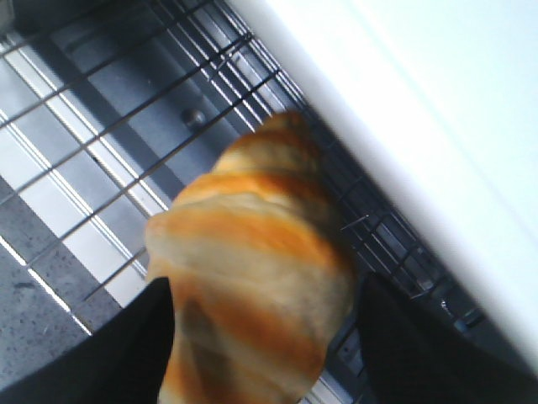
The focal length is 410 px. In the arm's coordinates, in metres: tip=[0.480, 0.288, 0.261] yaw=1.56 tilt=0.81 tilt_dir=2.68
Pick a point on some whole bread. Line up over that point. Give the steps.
Whole bread: at (250, 252)
Spot straight below the gripper: (269, 306)
Error right in the picture ≈ -0.005 m
Error up in the picture ≈ 0.016 m
Picture right, in the arm's axes = (cos(yaw), sin(yaw)) = (cos(1.56), sin(1.56)) = (0.011, 1.000)
Picture up, in the arm's axes = (-sin(yaw), cos(yaw)) = (-1.000, 0.011)
Move = error right · picture right + error up · picture up = -0.005 · (0.011, 1.000) + 0.016 · (-1.000, 0.011) = (-0.016, -0.005) m
Goal = tip + move = (0.480, 0.288) + (-0.016, -0.005) = (0.464, 0.283) m
Length of the move = √((-0.016)² + (-0.005)²) = 0.017 m
Lined up to begin with (within 0.02 m)? 0.017 < 0.02, so yes
